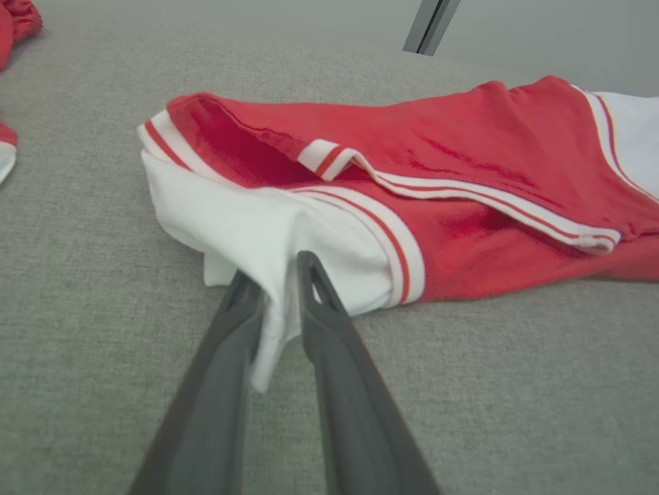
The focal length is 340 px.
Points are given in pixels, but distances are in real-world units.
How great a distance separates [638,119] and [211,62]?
1.065 feet

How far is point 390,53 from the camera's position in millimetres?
332

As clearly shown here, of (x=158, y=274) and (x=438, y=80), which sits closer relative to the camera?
(x=158, y=274)

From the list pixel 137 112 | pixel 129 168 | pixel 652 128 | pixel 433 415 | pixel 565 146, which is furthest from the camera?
pixel 652 128

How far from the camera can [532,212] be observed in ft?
0.583

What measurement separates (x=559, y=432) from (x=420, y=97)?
0.234 metres

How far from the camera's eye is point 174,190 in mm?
116

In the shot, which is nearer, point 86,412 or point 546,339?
point 86,412

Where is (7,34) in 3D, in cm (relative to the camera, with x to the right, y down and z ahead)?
(-22.1, -14.8, 19.5)

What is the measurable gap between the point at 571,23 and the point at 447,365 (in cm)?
76.2

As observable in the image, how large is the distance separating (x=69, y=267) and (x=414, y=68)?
0.317 metres

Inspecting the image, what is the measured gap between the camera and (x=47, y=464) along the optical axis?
0.096 metres

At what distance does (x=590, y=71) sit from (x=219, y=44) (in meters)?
0.771

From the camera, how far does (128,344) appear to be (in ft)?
0.395

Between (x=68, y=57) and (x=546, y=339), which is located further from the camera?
(x=68, y=57)

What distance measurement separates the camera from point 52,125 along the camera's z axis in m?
0.169

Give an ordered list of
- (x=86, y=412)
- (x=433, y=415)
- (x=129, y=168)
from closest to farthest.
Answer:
(x=86, y=412) → (x=433, y=415) → (x=129, y=168)

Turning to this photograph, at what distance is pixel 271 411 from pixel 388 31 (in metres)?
0.682

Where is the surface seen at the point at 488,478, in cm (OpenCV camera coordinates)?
(5.8, 8.5, 13.0)

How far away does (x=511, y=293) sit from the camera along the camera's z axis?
0.177 metres

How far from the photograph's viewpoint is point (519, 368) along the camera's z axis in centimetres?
15.6

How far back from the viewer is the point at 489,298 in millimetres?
172

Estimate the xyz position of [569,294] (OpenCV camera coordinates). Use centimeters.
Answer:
(12.4, 2.4, 18.6)
